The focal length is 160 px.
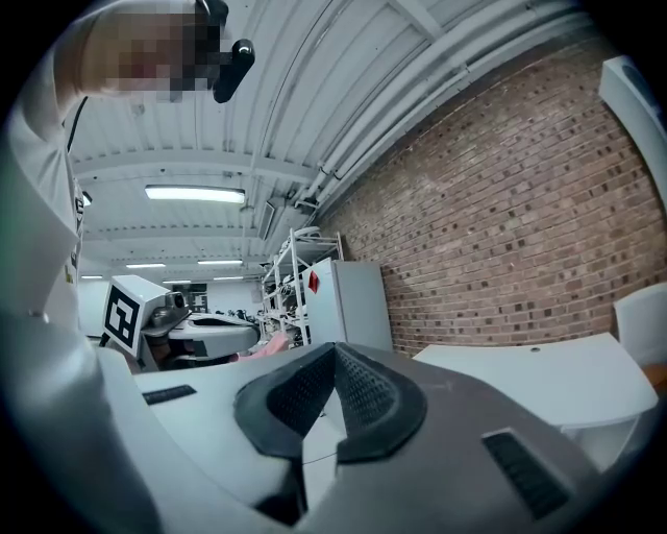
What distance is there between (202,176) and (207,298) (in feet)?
14.207

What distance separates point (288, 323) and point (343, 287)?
1707mm

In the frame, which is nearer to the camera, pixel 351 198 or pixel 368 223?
pixel 368 223

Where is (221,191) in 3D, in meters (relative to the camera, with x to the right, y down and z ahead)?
(-1.258, -0.832, 1.420)

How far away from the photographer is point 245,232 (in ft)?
10.229

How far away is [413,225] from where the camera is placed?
1.179 metres

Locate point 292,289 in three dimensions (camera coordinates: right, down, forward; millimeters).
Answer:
(-469, 247, 1668)

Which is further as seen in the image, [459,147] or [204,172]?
[204,172]

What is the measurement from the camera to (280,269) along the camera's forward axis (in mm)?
2595

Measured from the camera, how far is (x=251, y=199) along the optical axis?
2291mm

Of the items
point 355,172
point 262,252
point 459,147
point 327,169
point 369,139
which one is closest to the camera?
point 459,147

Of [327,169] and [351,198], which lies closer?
[327,169]

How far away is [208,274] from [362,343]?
5.189 meters

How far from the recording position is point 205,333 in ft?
0.441

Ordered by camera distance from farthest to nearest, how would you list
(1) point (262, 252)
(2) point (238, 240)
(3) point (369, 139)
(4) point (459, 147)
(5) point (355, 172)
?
1. (1) point (262, 252)
2. (2) point (238, 240)
3. (5) point (355, 172)
4. (3) point (369, 139)
5. (4) point (459, 147)

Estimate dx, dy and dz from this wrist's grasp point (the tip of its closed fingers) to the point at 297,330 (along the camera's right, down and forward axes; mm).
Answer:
(-530, 845, 2004)

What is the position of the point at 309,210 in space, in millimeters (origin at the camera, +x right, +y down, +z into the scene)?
(-408, -872, 2332)

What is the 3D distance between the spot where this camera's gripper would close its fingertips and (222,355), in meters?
0.134

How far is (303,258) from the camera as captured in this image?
2.127 meters

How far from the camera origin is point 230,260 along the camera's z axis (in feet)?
13.027

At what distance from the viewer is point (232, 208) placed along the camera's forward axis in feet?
7.918

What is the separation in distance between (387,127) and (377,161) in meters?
0.405

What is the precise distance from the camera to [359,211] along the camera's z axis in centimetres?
171.7

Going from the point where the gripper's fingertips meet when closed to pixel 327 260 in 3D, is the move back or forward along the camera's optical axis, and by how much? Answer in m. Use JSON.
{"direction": "forward", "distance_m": 1.012}

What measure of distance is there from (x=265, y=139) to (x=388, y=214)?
5.053ft

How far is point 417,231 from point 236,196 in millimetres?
1924

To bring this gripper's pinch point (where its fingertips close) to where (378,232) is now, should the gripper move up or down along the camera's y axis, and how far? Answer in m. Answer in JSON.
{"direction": "up", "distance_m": 0.393}
